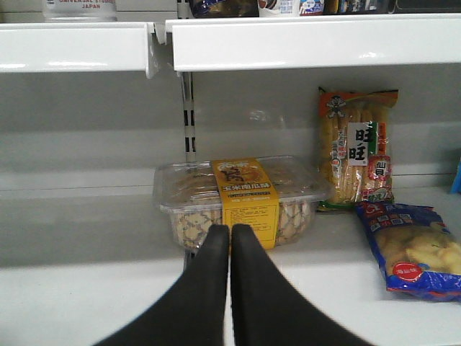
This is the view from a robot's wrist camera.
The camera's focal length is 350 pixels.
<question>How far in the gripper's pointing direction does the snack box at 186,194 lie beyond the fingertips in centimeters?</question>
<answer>33.7 cm</answer>
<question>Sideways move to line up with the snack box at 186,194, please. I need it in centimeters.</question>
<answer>left by 5.9 cm</answer>
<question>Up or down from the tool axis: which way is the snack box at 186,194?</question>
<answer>down</answer>
